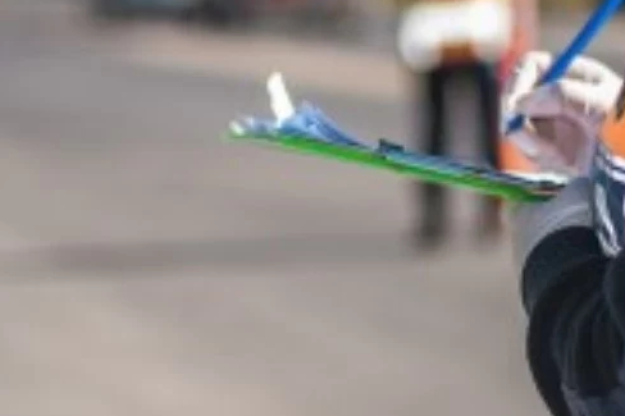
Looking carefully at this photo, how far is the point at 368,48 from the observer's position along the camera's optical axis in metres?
35.8

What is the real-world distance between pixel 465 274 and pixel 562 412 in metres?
8.98

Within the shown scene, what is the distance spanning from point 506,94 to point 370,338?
6.88 m

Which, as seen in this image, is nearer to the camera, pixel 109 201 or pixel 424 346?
pixel 424 346

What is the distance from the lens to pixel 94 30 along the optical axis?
141 feet

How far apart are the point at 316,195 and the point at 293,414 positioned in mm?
6066

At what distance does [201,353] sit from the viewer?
882 cm

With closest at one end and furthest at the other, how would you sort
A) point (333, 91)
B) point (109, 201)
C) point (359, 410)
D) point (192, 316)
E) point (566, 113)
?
point (566, 113)
point (359, 410)
point (192, 316)
point (109, 201)
point (333, 91)

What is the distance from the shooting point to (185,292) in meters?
10.3

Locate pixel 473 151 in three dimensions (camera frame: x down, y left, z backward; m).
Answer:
(-0.31, -0.88, -13.01)

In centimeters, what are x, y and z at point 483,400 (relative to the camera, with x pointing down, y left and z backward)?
(64, -57, -803)

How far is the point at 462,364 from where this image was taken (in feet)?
28.3

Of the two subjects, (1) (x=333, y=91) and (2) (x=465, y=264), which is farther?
(1) (x=333, y=91)

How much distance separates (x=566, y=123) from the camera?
88.2 inches

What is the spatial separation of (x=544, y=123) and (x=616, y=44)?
2978 cm

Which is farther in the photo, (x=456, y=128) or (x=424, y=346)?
(x=456, y=128)

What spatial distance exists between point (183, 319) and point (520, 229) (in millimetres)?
7670

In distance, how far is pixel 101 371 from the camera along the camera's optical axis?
336 inches

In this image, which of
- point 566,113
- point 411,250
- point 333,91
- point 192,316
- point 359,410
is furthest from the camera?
point 333,91

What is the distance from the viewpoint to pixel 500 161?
8.53 metres

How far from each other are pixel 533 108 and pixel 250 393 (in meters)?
5.98

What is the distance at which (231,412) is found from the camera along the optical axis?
25.7ft

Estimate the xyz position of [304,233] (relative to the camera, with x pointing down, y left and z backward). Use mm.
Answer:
(131, 43, -12144)
